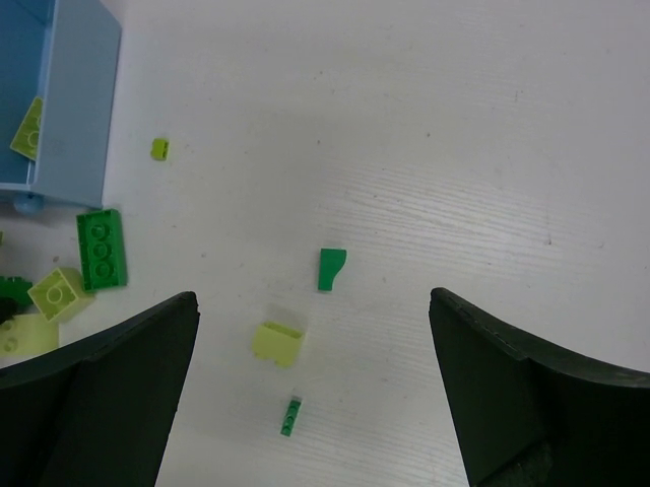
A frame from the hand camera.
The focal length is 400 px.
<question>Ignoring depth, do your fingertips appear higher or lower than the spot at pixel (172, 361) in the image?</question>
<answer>higher</answer>
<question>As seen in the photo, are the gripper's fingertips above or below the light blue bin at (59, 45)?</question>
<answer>below</answer>
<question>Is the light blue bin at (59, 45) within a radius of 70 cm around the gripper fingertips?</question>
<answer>yes</answer>
